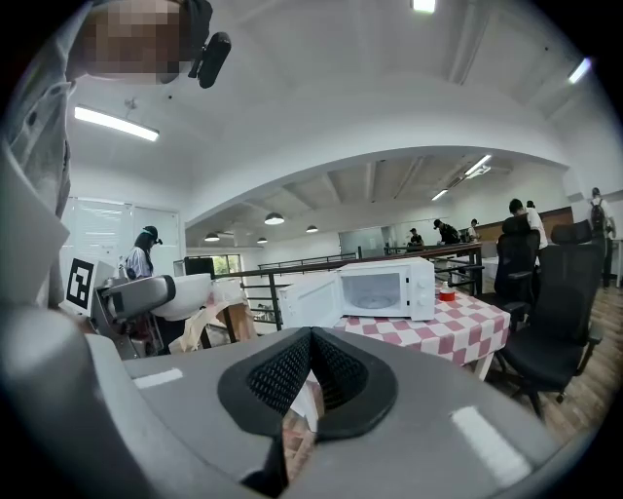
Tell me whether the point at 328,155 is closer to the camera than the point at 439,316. No.
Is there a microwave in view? Yes.
